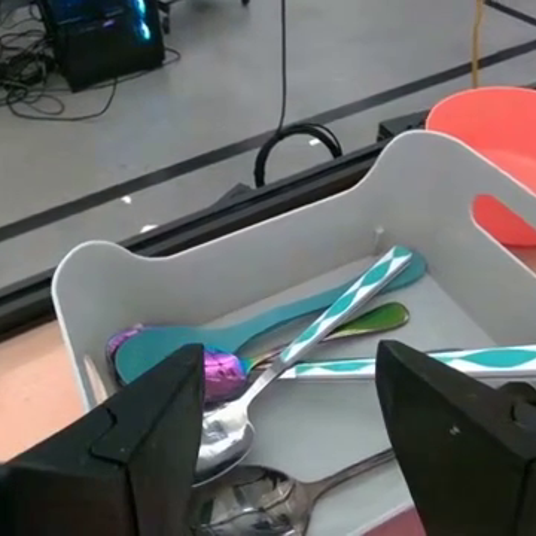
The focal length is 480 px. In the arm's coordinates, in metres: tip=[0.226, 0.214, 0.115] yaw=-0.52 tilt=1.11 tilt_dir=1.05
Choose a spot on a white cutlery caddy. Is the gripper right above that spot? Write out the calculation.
White cutlery caddy: at (387, 300)
Going straight down, the gripper lands at: (268, 512)
Gap right in the image ~ 0.071 m
Gap up in the image ~ 0.112 m
Image right, in the arm's axes = (cos(yaw), sin(yaw)) = (cos(-0.52), sin(-0.52)) = (0.868, -0.497)
Image up, in the arm's axes = (-sin(yaw), cos(yaw)) = (0.497, 0.868)
Move = gap right * image right + gap up * image up = 0.071 * (0.868, -0.497) + 0.112 * (0.497, 0.868) = (0.117, 0.062) m
New position = tip + move = (0.226, 0.214) + (0.117, 0.062) = (0.343, 0.276) m
Length of the move = sqrt(0.117**2 + 0.062**2) = 0.132 m
Lined up (within 0.02 m)? 0.132 >= 0.02, so no
